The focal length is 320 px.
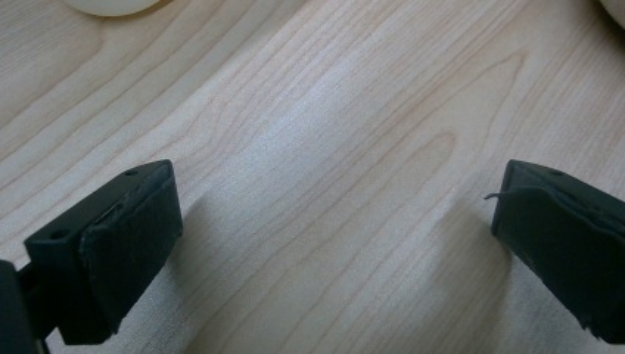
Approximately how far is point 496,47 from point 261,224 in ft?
0.363

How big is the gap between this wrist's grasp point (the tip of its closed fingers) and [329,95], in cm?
3.2

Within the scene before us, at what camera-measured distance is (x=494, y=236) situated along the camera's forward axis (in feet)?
0.310

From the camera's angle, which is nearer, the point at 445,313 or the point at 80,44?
the point at 445,313

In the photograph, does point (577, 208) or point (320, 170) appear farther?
point (320, 170)

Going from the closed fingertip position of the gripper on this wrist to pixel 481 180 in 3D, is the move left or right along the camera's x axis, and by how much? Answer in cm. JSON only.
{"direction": "right", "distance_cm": 4.4}

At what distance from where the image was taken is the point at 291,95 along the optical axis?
11.4 centimetres

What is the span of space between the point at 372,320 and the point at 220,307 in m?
0.042

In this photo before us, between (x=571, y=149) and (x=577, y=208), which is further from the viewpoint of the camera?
(x=571, y=149)

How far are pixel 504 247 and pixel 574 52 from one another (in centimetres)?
8.6

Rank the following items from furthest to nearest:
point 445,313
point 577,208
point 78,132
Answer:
point 78,132 → point 445,313 → point 577,208

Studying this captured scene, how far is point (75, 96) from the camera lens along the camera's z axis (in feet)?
0.374

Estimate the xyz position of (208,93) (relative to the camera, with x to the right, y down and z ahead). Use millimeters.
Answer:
(-37, -30, 114)

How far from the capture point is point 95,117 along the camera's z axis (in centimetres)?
11.1

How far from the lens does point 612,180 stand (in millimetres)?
101

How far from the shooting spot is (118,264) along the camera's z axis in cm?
6.2

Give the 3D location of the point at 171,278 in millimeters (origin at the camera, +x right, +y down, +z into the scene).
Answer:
(-40, 29, 91)

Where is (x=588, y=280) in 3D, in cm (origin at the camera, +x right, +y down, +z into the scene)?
(5.3, 2.0, 6.1)

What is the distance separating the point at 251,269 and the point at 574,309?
0.248 feet

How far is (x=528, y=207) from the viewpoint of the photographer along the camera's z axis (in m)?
0.074

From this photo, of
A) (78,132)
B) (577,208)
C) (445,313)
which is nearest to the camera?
(577,208)

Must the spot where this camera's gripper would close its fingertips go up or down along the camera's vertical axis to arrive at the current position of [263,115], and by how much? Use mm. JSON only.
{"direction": "up", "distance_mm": 23}

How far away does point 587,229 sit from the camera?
0.060 metres

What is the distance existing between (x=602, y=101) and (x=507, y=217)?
7.3 cm

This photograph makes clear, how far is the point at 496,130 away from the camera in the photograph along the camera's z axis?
10.8 centimetres

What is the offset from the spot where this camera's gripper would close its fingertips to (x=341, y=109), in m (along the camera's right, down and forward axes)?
(0.000, -0.025, 0.000)

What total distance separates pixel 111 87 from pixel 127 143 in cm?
2.5
